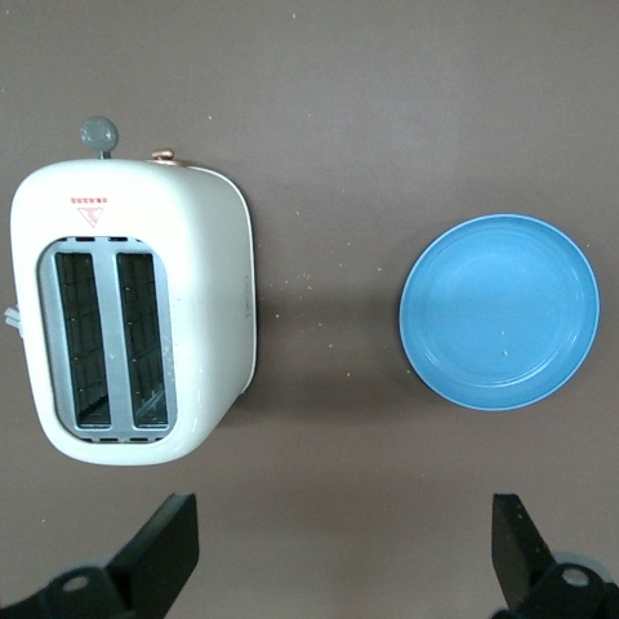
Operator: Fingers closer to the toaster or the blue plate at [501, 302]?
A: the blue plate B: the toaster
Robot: B
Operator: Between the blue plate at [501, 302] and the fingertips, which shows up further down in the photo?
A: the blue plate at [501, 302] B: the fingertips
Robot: B
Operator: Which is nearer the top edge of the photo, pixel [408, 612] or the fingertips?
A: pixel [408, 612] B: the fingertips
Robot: B
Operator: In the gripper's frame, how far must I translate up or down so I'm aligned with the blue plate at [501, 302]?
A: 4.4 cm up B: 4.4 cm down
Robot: A
